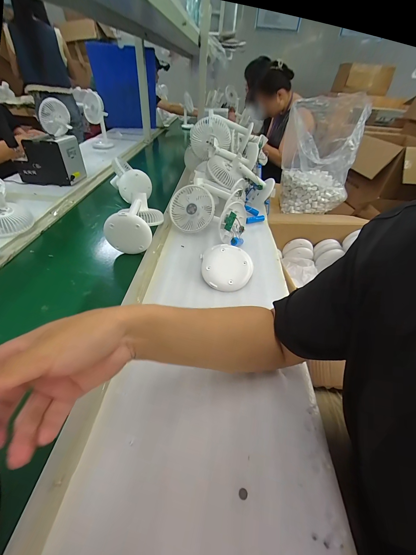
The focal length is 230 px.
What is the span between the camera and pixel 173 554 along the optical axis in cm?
22.4

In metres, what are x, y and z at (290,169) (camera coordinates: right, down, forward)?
(0.339, -0.447, 0.967)

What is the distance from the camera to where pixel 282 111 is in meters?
1.251

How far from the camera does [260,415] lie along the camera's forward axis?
31.5cm

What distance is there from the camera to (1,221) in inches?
23.10

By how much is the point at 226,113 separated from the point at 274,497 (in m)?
2.061

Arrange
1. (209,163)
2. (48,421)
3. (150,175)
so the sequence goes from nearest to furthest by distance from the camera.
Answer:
(48,421)
(209,163)
(150,175)

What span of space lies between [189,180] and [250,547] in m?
1.014

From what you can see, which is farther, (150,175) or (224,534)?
(150,175)

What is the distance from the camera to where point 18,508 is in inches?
9.47

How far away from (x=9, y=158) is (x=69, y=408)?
0.992m

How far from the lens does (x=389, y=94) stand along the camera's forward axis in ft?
5.599

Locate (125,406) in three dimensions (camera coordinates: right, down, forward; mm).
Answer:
(-108, 169, 306)

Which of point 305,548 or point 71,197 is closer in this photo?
point 305,548

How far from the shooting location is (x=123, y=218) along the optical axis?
526 millimetres

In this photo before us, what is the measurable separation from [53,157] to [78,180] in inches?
4.19

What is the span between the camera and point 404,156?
1262mm

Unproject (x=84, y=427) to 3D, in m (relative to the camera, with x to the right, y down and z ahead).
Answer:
(-0.155, 0.188, 0.293)

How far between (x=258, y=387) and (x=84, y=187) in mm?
897

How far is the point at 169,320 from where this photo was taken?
256 millimetres

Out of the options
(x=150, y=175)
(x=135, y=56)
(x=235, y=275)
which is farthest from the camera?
(x=150, y=175)

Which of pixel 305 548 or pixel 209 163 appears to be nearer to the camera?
pixel 305 548

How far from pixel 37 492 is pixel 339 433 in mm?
456
